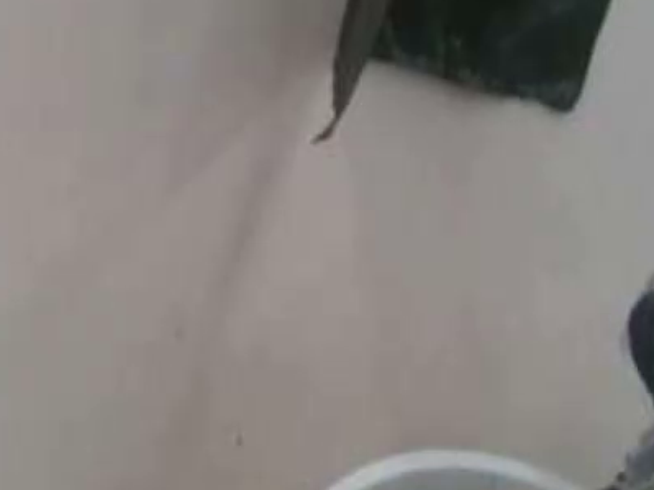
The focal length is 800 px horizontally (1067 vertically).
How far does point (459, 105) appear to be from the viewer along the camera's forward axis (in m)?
0.523

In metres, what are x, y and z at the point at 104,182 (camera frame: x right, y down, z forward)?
(-0.138, -0.029, 0.483)

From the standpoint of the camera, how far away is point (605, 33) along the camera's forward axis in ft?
1.715

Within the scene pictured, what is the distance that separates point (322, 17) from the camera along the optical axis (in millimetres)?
473

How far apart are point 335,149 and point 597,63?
0.569ft

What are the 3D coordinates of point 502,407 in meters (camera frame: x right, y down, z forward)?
(0.135, 0.095, 0.635)

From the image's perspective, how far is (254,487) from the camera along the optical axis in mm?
606

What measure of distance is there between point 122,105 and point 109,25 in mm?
38

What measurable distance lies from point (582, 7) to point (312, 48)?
169mm

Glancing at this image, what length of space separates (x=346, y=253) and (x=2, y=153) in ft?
0.748

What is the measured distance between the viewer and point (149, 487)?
58.3 cm

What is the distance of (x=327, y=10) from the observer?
1.548 ft

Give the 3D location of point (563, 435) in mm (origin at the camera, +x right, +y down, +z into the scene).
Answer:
(188, 115, 663)

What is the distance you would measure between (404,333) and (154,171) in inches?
8.04

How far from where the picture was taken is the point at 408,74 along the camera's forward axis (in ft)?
1.664

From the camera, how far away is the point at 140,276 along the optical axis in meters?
0.514

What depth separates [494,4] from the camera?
1.622 ft

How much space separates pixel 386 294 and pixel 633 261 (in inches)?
7.28
